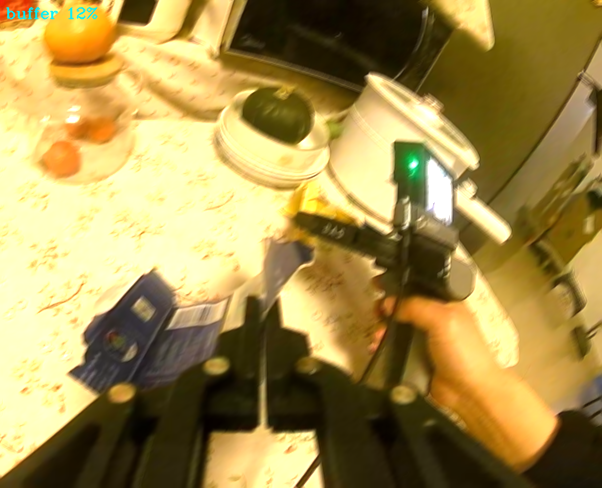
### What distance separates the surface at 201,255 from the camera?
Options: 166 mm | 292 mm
292 mm

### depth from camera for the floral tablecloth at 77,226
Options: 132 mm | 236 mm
236 mm

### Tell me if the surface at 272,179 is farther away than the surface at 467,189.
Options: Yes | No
No

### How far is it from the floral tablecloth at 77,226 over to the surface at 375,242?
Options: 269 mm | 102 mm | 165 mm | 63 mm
269 mm

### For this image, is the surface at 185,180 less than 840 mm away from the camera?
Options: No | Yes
Yes

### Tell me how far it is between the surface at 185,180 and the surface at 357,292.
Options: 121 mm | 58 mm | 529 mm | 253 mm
253 mm

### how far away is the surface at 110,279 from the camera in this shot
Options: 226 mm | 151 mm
226 mm

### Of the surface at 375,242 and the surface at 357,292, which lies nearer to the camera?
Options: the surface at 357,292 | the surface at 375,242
the surface at 375,242

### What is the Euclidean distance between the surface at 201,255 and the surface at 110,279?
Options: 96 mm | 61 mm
96 mm

